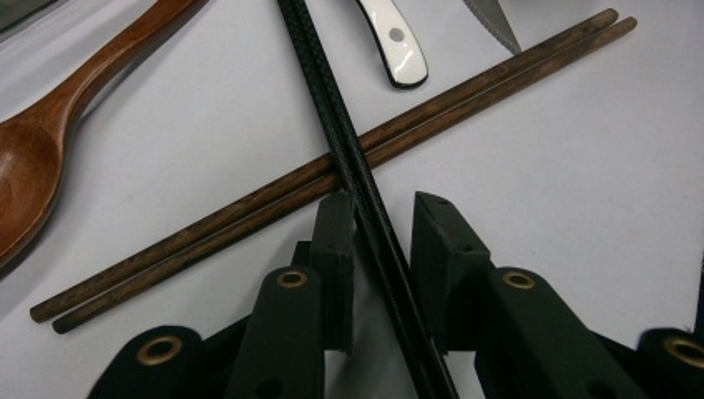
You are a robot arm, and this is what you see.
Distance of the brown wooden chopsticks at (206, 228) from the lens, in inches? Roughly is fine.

4

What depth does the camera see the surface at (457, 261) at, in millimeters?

67

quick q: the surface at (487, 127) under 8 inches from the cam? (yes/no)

yes

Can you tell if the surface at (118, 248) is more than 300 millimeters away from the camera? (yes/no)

no

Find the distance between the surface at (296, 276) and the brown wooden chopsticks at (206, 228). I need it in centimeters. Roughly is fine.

6

